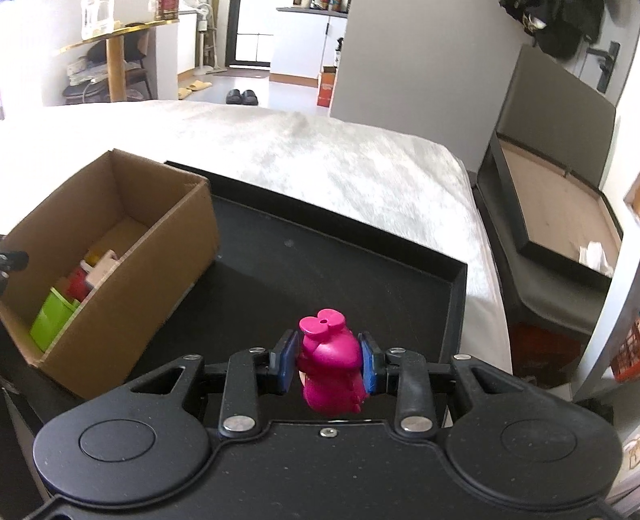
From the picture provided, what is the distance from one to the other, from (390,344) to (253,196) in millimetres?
202

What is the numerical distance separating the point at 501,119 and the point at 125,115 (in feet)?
2.728

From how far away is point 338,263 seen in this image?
0.280 meters

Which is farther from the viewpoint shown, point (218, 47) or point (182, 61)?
point (218, 47)

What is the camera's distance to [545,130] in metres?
0.483

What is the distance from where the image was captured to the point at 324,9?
177.8 centimetres

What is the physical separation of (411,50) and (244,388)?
1.394 m

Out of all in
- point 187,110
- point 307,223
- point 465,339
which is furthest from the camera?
point 187,110

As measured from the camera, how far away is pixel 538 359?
43.2 cm

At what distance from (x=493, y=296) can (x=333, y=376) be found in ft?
0.784

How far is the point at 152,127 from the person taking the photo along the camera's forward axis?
48.0 centimetres

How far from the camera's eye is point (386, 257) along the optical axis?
29.0 cm

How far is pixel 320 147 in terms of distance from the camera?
1.524 feet

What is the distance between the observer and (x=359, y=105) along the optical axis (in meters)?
1.263

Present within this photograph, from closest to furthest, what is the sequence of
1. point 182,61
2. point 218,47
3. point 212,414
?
1. point 212,414
2. point 182,61
3. point 218,47

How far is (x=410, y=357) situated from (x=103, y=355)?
166mm

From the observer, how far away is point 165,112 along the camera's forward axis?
540mm

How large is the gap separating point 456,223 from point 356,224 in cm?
15.6

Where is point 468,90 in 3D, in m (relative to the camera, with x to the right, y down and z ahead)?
(0.658, -0.762, 1.076)

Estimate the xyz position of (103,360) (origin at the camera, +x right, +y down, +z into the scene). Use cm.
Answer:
(-12.9, 5.9, 13.8)

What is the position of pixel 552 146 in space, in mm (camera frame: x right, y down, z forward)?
(522, -259, 494)

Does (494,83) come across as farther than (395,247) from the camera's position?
Yes

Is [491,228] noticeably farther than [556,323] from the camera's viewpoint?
Yes
